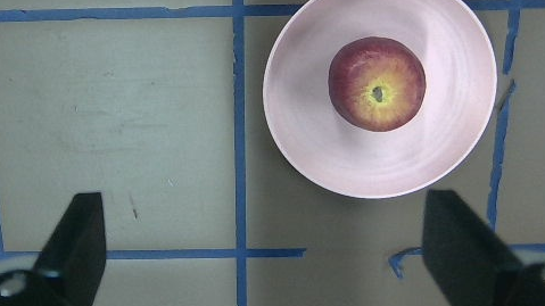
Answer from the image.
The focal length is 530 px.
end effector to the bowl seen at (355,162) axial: 31.9cm
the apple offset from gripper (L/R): 9.8cm right
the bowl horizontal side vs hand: Right
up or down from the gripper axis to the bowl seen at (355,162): Down
